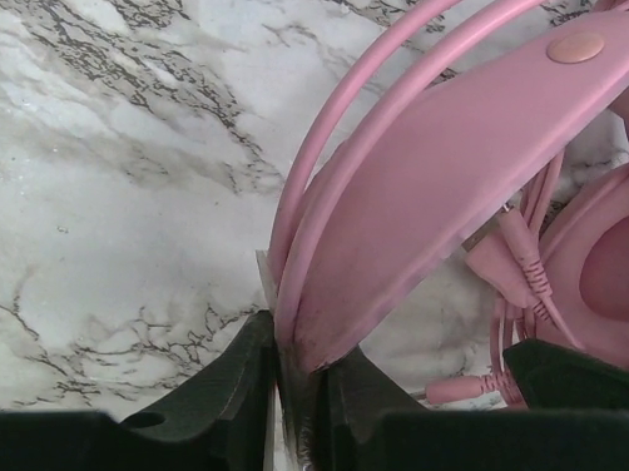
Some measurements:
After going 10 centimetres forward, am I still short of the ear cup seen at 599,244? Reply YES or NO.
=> NO.
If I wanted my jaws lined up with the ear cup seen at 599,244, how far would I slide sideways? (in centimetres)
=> 11.7 centimetres to the right.
